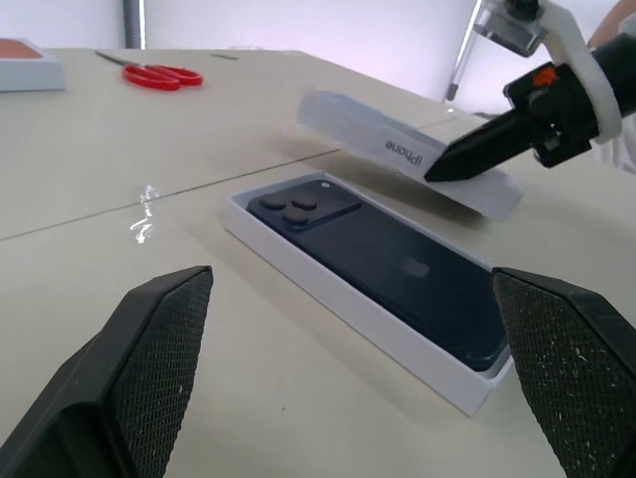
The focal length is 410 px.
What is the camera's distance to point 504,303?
0.098m

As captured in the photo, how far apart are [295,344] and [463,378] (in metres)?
0.072

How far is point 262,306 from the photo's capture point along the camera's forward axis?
202 mm

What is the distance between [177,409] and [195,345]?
15mm

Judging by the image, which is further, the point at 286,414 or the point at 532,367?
the point at 286,414

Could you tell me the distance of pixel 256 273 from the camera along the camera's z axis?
223mm

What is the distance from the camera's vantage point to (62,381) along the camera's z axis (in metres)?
0.058

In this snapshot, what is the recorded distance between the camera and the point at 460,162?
0.284 m

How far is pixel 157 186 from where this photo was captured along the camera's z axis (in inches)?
10.96

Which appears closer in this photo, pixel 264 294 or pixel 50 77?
pixel 264 294

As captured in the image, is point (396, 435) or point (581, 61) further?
point (581, 61)

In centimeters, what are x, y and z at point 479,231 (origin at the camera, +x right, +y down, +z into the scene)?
(12.3, -0.6, 31.2)

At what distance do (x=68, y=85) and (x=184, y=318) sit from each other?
1.425 ft

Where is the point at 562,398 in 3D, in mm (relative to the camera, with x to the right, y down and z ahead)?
(45, 29, 74)

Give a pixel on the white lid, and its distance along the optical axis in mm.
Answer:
[378, 136], 305 mm

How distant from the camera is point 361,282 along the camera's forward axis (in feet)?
0.633

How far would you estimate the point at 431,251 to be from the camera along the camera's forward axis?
233 mm

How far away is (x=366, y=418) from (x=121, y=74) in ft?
1.576
